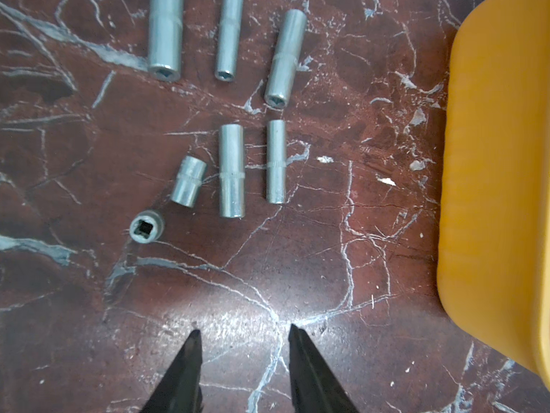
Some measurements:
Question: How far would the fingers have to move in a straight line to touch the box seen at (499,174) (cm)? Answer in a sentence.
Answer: Measured from the fingertips, the box seen at (499,174) is 15.5 centimeters away.

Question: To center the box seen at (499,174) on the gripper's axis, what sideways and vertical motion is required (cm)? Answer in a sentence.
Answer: The in-plane displacement from the gripper axis to the box seen at (499,174) amounts to 13.7 centimeters to the right and 4.2 centimeters up.

